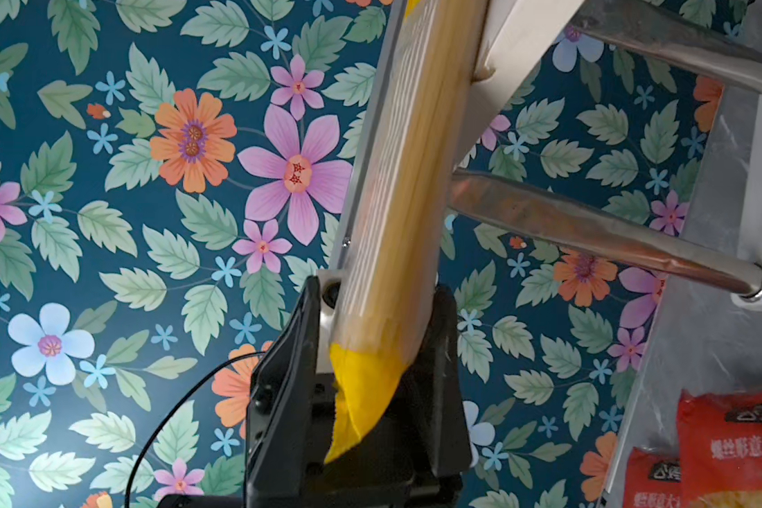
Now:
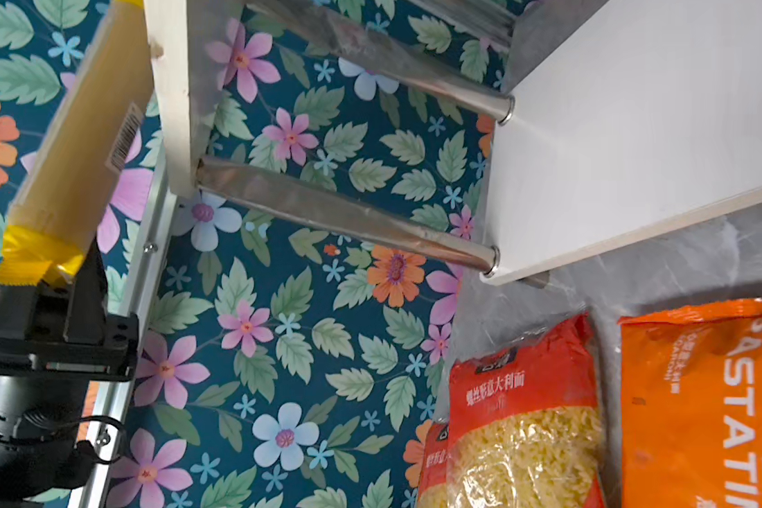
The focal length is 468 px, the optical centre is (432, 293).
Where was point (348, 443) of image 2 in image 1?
[523, 447]
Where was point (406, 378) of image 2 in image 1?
[589, 384]
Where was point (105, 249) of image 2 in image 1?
[306, 242]
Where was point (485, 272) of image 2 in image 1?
[744, 295]
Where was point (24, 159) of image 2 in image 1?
[241, 156]
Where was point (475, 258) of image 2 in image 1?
[735, 280]
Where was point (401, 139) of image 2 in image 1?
[601, 115]
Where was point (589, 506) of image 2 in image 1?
out of view
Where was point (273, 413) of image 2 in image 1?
hidden
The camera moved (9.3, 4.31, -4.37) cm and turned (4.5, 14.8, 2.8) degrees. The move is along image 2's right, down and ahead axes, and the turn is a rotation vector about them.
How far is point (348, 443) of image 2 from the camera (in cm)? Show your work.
Match in image 1: (523, 447)
Lens distortion: small, but non-square pixels can throw off triangulation
Depth by eye: about 68.7 cm
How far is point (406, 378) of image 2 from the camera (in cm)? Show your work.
Match in image 1: (589, 384)
Lens distortion: small
Corrected for the turn = (589, 384) rotated by (-4.5, -14.8, -2.8) degrees = (469, 413)
Disparity in x = 469 - 406 = 63 px
Pixels from centre = 469 - 432 = 37 px
Depth = (focal length * move right - pixels from centre * move ahead) / disparity = (468 * 9.3 - 37 * (-4.37)) / 63 = (4352.4 - (-161.69)) / 63 = 4514.09 / 63 = 71.7 cm
